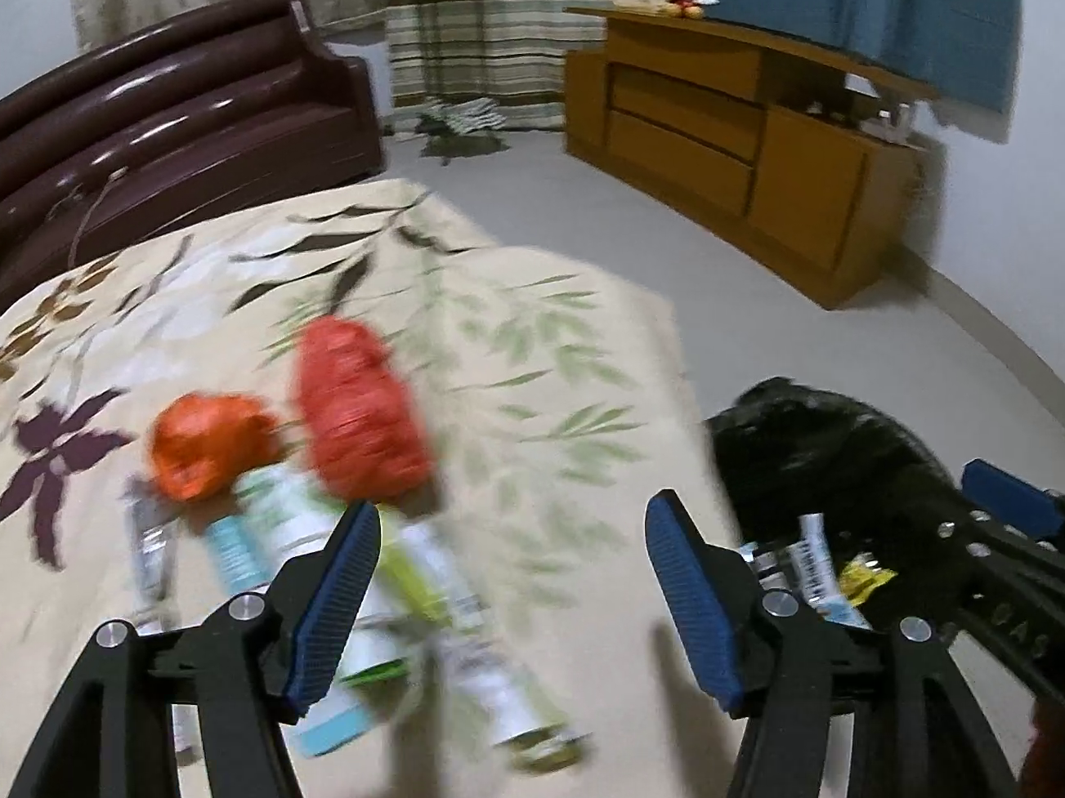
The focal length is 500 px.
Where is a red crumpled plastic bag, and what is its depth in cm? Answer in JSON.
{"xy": [351, 416], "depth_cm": 16.3}
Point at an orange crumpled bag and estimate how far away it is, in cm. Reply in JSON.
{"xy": [206, 445], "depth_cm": 16.5}
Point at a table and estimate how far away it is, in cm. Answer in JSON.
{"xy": [571, 338], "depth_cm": 23.6}
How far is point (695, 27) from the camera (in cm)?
110.0
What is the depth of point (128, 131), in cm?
149.3
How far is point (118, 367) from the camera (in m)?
0.24
